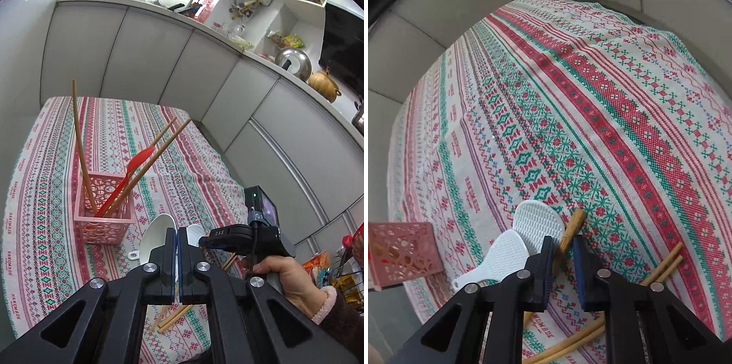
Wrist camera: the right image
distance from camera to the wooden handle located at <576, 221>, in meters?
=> 0.122 meters
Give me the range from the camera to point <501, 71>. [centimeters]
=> 19.2 centimeters
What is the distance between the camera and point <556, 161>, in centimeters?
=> 13.9 centimeters
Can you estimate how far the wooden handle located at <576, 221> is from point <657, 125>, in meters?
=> 0.101 meters
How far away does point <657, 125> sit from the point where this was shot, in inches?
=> 4.5 inches
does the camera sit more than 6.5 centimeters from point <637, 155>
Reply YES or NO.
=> YES
